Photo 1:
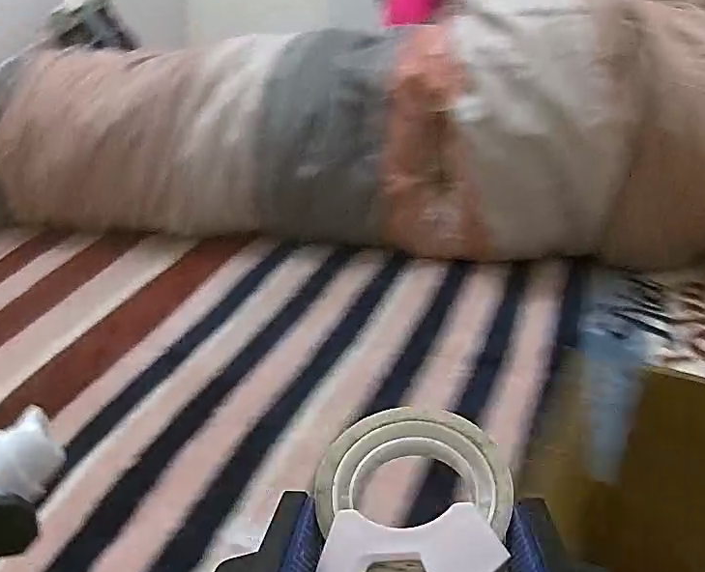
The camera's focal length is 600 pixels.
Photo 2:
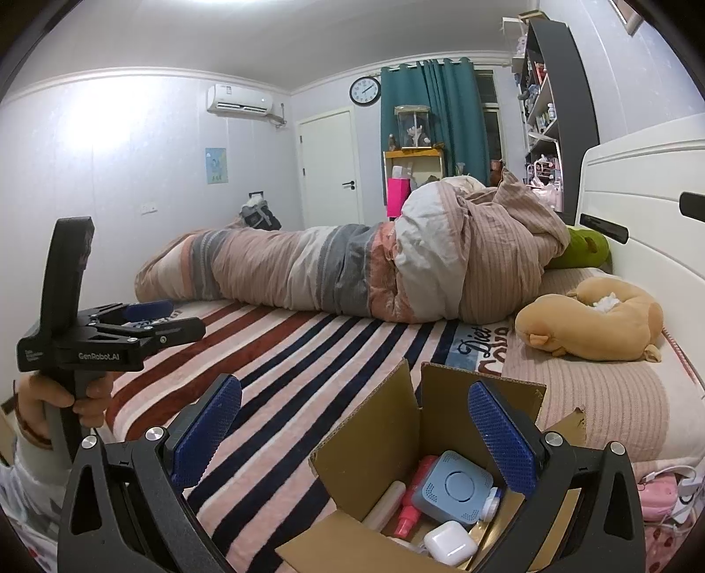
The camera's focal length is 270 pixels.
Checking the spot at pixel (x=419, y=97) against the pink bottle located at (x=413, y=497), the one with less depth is the pink bottle located at (x=413, y=497).
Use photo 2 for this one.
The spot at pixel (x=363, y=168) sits 3028 mm from the camera.
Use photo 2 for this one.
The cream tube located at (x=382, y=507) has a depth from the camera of 233 mm.
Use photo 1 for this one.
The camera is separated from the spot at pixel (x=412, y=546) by 105 mm.
